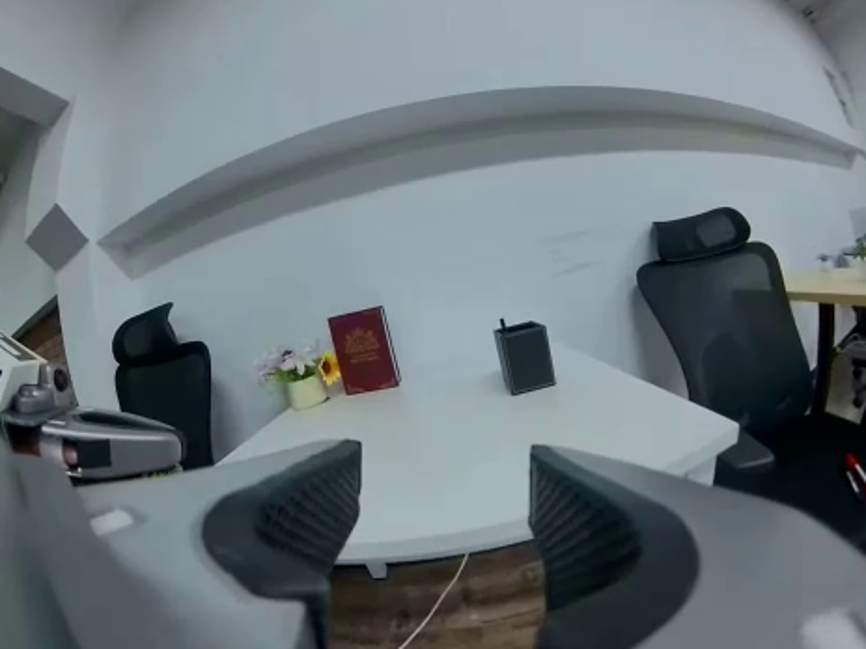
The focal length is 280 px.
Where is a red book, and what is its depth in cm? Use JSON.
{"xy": [361, 338], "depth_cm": 72.8}
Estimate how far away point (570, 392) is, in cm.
46.0
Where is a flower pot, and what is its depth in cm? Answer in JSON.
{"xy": [307, 392], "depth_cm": 68.7}
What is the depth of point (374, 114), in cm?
64.8
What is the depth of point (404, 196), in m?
0.807
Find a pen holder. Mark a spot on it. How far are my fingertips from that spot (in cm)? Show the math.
Where the fingertips would meet: at (428, 438), depth ≈ 10.7 cm
Pen holder: at (523, 345), depth ≈ 49.7 cm
Ahead = object depth − fingertip depth = 49.7 − 10.7 = 39.0 cm
Right of the fingertips ≈ 14.6 cm
Down from the fingertips ≈ 2.0 cm
Distance = √(ahead² + right² + down²) = √(39.0² + 14.6² + 2.0²) = 41.7 cm
